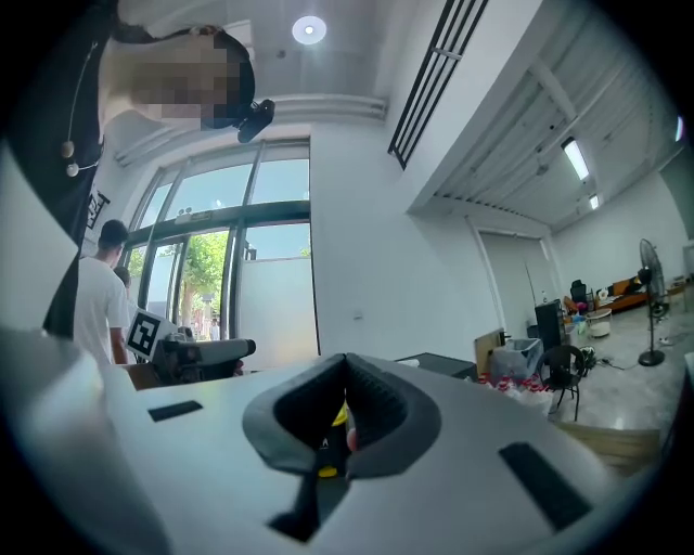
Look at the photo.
Input: From the camera, how far is pixel (468,352) in m?
Output: 1.49 m.
Input: Report the depth value at pixel (268,217). In m, please.
Output: 1.85 m.
Input: Let me know how far beyond pixel (337,326) pixel (260,299) sits along the viewing direction. In m, please.
Output: 0.25 m.
